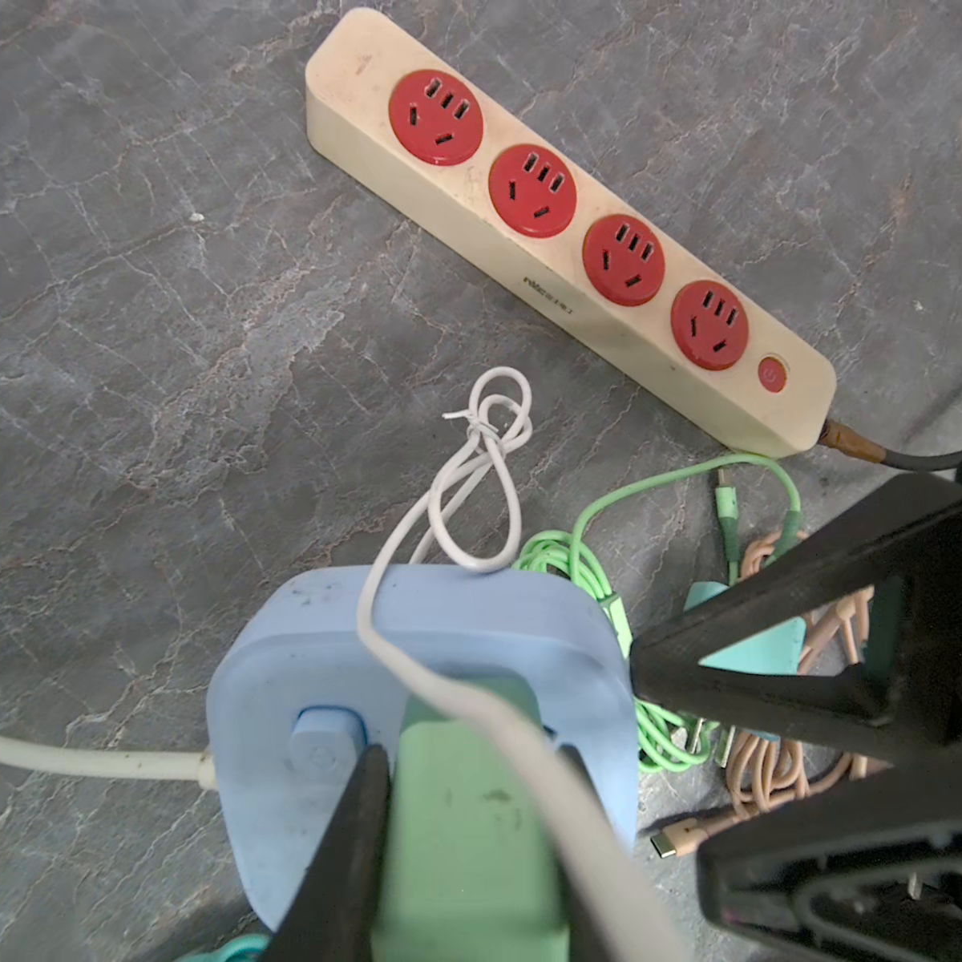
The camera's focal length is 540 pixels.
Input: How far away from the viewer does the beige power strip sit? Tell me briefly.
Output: Maybe 0.202 meters.
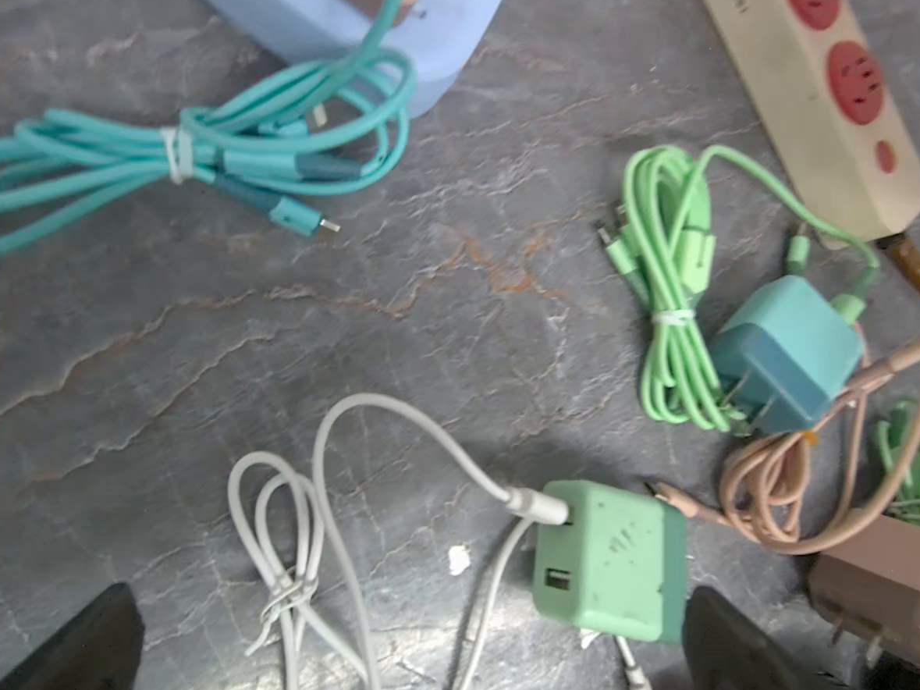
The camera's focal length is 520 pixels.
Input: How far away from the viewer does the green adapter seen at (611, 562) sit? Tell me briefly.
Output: Maybe 0.157 meters.
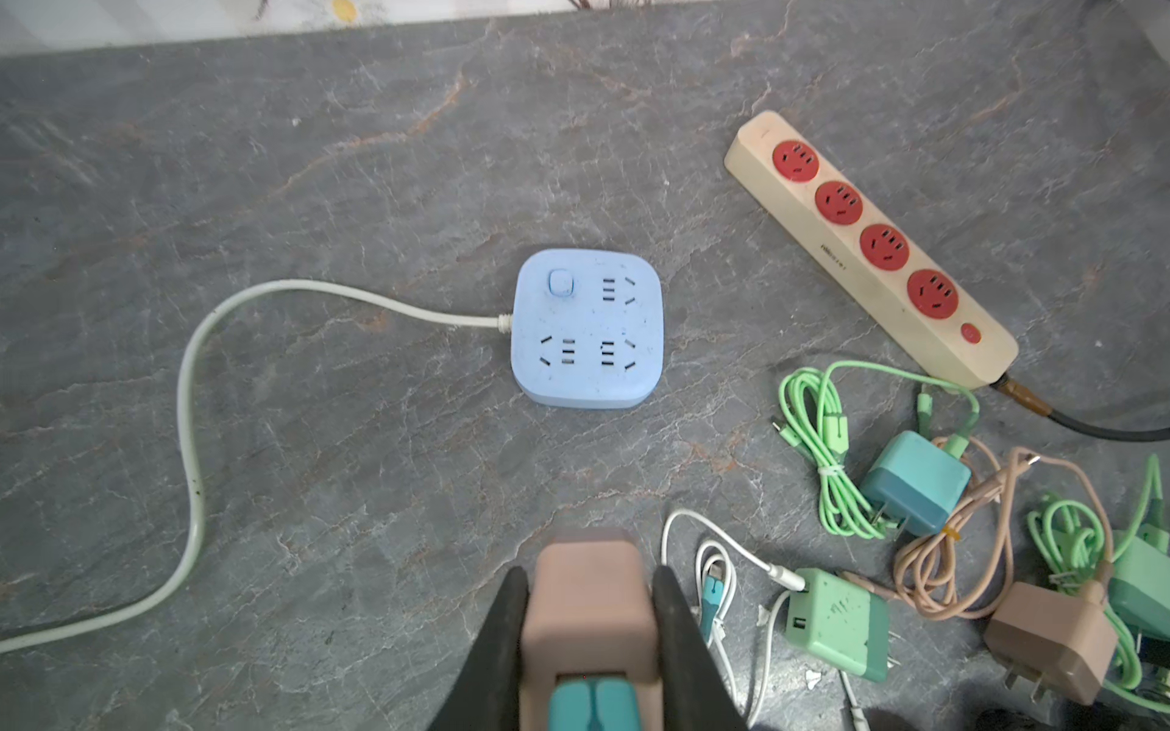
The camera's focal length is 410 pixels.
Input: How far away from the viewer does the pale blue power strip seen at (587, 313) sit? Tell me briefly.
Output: Maybe 0.260 meters.
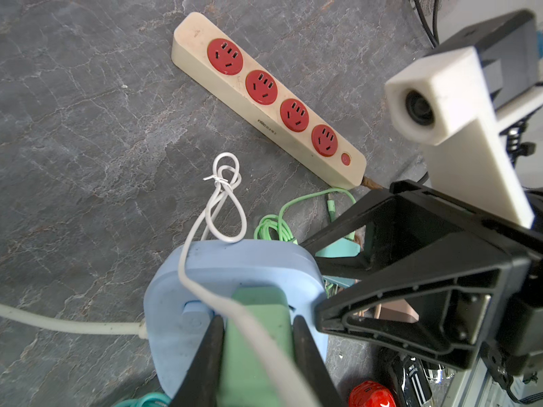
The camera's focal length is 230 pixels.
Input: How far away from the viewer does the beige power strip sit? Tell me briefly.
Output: Maybe 0.221 meters.
